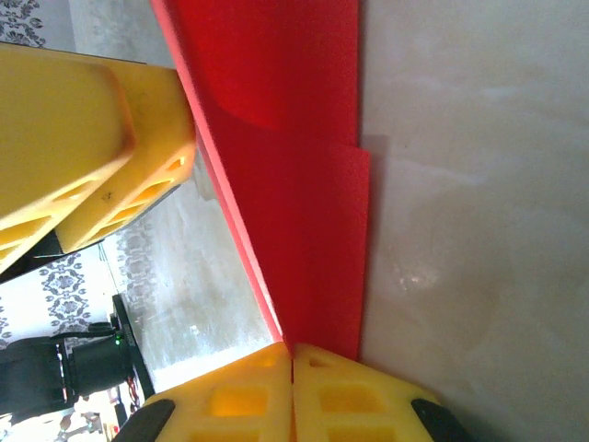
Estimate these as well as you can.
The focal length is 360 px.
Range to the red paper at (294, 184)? 7.7 centimeters
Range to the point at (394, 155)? 6.7 centimeters
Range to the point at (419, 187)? 6.3 centimeters
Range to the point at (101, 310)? 75.5 centimeters
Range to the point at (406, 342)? 7.1 centimeters
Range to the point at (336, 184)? 7.4 centimeters
